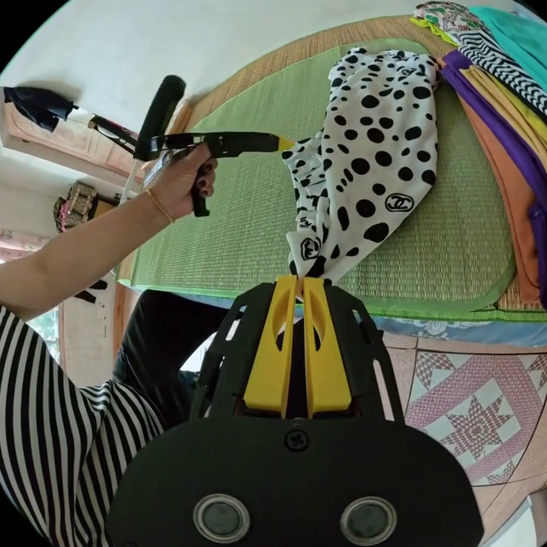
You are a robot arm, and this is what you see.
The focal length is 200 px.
The camera is separated from the point at x=399, y=364 by 0.587 m.
The point at x=217, y=234 and the point at x=402, y=387 are 0.772 m apart.
Measured from the camera, the point at x=425, y=324 is 0.188 m away.
The actual distance between the point at x=223, y=168 and the point at x=399, y=364 is close to 0.832 m.
Of the point at x=252, y=223 and the point at x=223, y=168, the one farther from the camera is the point at x=223, y=168.
The camera's distance to the point at x=402, y=387 is greater than its distance to the point at x=217, y=234 by 0.136 m.
The estimated depth of the point at x=210, y=279 from the camera is 0.406 m.
